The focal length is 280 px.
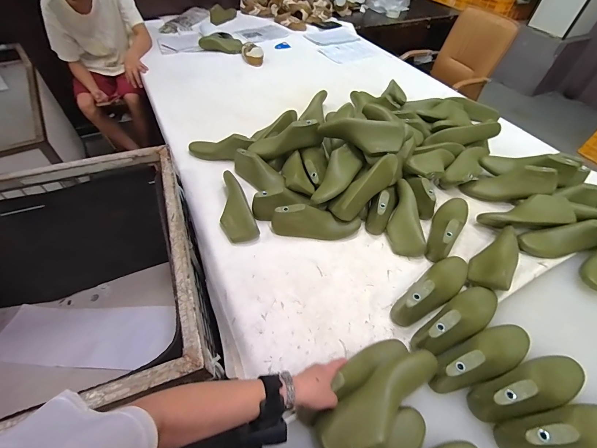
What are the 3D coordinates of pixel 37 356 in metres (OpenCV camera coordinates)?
(-0.898, 0.456, 0.980)

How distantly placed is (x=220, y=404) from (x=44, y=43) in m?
2.11

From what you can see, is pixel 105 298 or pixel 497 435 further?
pixel 105 298

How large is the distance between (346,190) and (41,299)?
1217mm

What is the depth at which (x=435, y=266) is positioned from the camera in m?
0.70

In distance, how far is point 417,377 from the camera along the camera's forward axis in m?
0.49

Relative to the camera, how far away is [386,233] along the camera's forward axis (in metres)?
0.80

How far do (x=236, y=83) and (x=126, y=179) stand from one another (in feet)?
2.51

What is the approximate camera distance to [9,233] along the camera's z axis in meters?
0.86

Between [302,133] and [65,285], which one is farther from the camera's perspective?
[65,285]

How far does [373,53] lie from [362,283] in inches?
57.59

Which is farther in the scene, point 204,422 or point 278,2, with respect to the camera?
point 278,2

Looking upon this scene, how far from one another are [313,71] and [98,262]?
1.35 m

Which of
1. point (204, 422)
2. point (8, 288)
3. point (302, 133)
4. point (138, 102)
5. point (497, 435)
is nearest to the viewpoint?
point (204, 422)

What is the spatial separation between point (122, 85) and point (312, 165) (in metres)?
1.50

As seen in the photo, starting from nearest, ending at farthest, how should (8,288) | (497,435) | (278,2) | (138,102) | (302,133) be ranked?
(497,435) → (302,133) → (8,288) → (138,102) → (278,2)

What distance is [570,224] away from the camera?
756mm

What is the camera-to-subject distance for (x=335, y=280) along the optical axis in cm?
70.7

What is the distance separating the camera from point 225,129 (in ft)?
3.92

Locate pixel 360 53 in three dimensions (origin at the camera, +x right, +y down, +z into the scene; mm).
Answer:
(356, -982, 1636)

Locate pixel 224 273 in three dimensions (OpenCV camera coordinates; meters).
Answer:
(-0.182, 0.123, 0.704)

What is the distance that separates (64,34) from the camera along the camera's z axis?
4.827ft

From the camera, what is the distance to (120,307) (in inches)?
44.06
